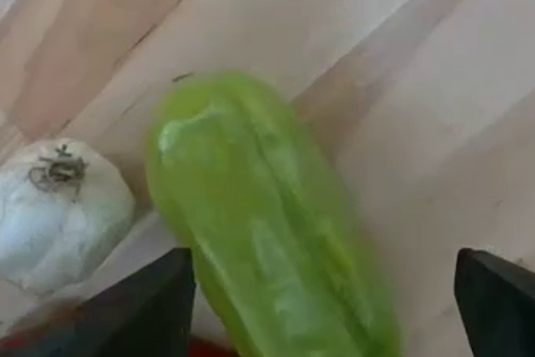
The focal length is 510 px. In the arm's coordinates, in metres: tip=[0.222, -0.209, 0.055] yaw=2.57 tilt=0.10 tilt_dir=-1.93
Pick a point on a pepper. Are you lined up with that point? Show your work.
Pepper: pixel (242, 182)
Where the gripper would land: (321, 229)
Gap right in the picture ~ -0.020 m
Gap up in the picture ~ 0.013 m
Picture right, in the arm's axes = (cos(yaw), sin(yaw)) = (cos(2.57), sin(2.57)) = (-0.841, 0.541)
Picture up, in the arm's axes = (-sin(yaw), cos(yaw)) = (-0.541, -0.841)
Move = gap right * picture right + gap up * picture up = -0.020 * (-0.841, 0.541) + 0.013 * (-0.541, -0.841) = (0.010, -0.022) m
Target = tip + move = (0.222, -0.209) + (0.010, -0.022) = (0.232, -0.231) m
Distance to move = sqrt(0.010**2 + (-0.022)**2) = 0.024 m
Lined up (within 0.02 m)? 0.024 >= 0.02, so no
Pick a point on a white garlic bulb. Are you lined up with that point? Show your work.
White garlic bulb: pixel (46, 215)
Where the gripper would land: (321, 229)
Gap right in the picture ~ -0.072 m
Gap up in the picture ~ 0.003 m
Picture right, in the arm's axes = (cos(yaw), sin(yaw)) = (cos(2.57), sin(2.57)) = (-0.841, 0.541)
Picture up, in the arm's axes = (-sin(yaw), cos(yaw)) = (-0.541, -0.841)
Move = gap right * picture right + gap up * picture up = -0.072 * (-0.841, 0.541) + 0.003 * (-0.541, -0.841) = (0.059, -0.041) m
Target = tip + move = (0.222, -0.209) + (0.059, -0.041) = (0.281, -0.250) m
Distance to move = sqrt(0.059**2 + (-0.041)**2) = 0.072 m
Lined up (within 0.02 m)? 0.072 >= 0.02, so no
